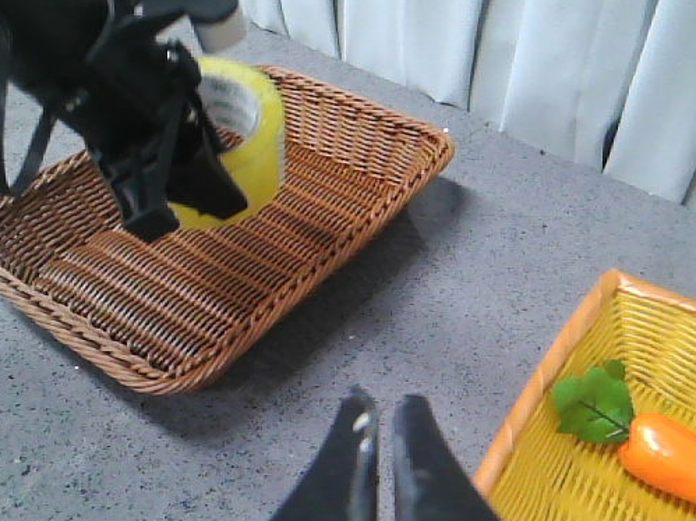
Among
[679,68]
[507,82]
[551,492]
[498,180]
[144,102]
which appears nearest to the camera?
[144,102]

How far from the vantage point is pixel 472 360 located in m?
0.489

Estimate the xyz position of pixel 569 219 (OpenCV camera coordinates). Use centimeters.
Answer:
(19.8, -3.7, 60.3)

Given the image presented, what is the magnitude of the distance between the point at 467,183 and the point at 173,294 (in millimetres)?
291

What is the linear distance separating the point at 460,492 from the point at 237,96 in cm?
40.1

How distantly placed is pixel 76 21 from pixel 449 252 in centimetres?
34.8

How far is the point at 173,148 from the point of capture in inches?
13.34

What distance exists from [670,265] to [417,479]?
0.542 metres

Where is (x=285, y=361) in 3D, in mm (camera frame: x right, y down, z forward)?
(-44, 72, 486)

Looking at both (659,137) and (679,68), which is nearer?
(679,68)

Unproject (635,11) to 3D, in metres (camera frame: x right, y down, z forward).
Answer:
(0.229, -0.199, 0.540)

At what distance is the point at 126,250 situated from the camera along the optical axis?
55.1cm

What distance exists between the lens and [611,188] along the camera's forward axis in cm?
63.5

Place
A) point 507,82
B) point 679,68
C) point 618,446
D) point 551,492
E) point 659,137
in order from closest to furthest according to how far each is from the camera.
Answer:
point 551,492
point 618,446
point 679,68
point 659,137
point 507,82

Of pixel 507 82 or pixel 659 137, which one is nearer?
pixel 659 137

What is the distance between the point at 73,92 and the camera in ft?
1.053

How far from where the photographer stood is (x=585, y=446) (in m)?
0.422

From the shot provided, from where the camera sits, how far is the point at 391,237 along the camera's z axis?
1.916 ft

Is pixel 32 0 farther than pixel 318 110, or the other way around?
pixel 318 110

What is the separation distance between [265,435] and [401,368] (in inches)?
4.13

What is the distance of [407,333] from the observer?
1.659 feet

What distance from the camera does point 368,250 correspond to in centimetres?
57.2

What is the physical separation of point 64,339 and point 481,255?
1.058ft
